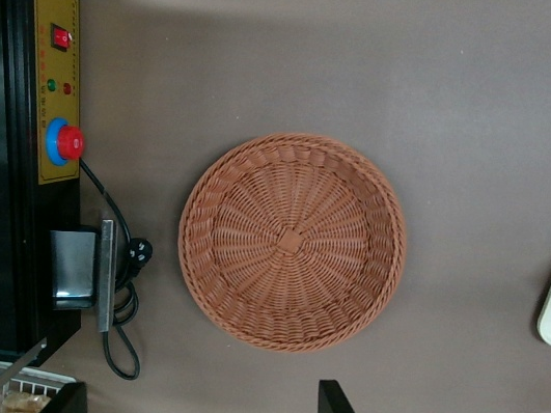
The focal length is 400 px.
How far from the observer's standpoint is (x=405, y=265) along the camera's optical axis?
57.5 cm

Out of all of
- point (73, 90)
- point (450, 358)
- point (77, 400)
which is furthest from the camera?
point (450, 358)

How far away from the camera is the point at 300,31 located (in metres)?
0.527

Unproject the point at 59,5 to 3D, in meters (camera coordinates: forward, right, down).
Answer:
(0.464, -0.249, -0.231)

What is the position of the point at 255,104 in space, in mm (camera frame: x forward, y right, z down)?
(541, -27, -135)

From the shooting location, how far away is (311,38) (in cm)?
52.8

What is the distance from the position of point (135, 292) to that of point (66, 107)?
0.885 feet

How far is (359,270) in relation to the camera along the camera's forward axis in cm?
56.0

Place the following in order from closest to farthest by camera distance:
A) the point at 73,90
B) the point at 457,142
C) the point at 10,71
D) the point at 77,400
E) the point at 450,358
the point at 77,400
the point at 10,71
the point at 73,90
the point at 457,142
the point at 450,358

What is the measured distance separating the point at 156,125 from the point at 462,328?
1.723ft

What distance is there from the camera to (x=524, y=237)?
568 mm

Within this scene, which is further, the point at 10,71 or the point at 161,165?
the point at 161,165

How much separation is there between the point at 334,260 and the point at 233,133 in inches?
8.73

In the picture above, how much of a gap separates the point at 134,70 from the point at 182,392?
0.482 meters

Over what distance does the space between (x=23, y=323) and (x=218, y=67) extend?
1.308ft

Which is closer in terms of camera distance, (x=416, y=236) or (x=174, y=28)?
(x=174, y=28)

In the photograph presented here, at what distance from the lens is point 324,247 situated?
0.552 m

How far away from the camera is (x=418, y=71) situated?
53.4 centimetres

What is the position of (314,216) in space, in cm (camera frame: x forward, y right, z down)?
(54.5, 5.3, 1.4)

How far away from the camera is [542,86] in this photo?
0.536 m

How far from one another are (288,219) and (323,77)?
0.191 metres

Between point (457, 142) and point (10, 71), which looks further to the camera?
point (457, 142)

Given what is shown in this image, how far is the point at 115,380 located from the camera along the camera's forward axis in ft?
2.001
